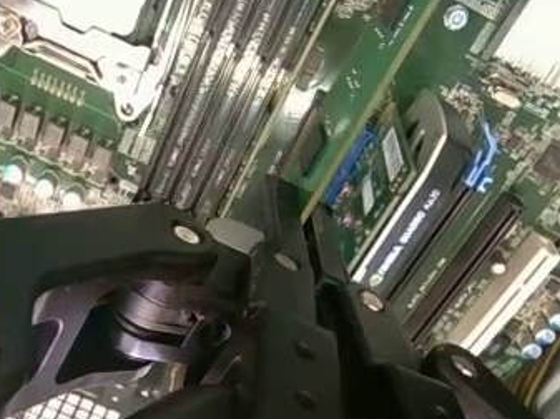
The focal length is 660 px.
Tell me if the spot at x=215, y=273 is beyond 0.2 meters from the camera.
No
How far is the spot at x=421, y=60 from where the picture was taken (m)?
Around 0.241 meters
Which one's nearer, the spot at x=416, y=203 or the spot at x=185, y=117?
The spot at x=416, y=203
If I'm looking through this camera, how far away is the spot at x=130, y=54 (m)?
Around 0.241 meters
